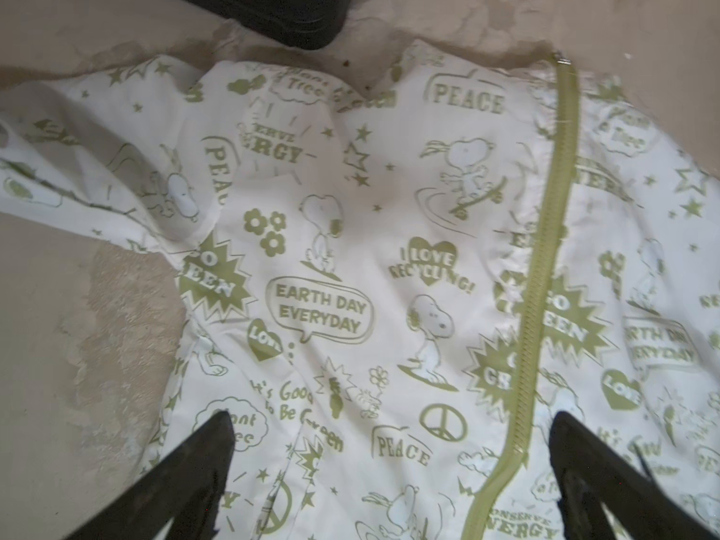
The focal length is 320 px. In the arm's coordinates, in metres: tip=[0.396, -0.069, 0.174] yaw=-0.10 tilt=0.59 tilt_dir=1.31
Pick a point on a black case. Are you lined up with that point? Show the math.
Black case: at (287, 3)
Going straight down, the gripper lands at: (372, 354)
Error right in the picture ≈ -0.058 m
Error up in the picture ≈ 0.221 m
Picture right, in the arm's axes = (cos(yaw), sin(yaw)) = (cos(-0.10), sin(-0.10)) = (0.995, -0.100)
Picture up, in the arm's axes = (-sin(yaw), cos(yaw)) = (0.100, 0.995)
Move = error right × picture right + error up × picture up = -0.058 × (0.995, -0.100) + 0.221 × (0.100, 0.995) = (-0.036, 0.226) m
Target = tip + move = (0.396, -0.069) + (-0.036, 0.226) = (0.360, 0.157) m
Distance to move = √((-0.036)² + 0.226²) = 0.229 m
Lined up (within 0.02 m)? 0.229 ≥ 0.02, so no
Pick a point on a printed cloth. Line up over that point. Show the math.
Printed cloth: at (338, 213)
Going straight down, the gripper lands at: (372, 354)
Error right in the picture ≈ -0.023 m
Error up in the picture ≈ 0.088 m
Picture right, in the arm's axes = (cos(yaw), sin(yaw)) = (cos(-0.10), sin(-0.10)) = (0.995, -0.100)
Picture up, in the arm's axes = (-sin(yaw), cos(yaw)) = (0.100, 0.995)
Move = error right × picture right + error up × picture up = -0.023 × (0.995, -0.100) + 0.088 × (0.100, 0.995) = (-0.014, 0.090) m
Target = tip + move = (0.396, -0.069) + (-0.014, 0.090) = (0.382, 0.021) m
Distance to move = √((-0.014)² + 0.090²) = 0.091 m
Already lined up (within 0.02 m)? 0.091 ≥ 0.02, so no
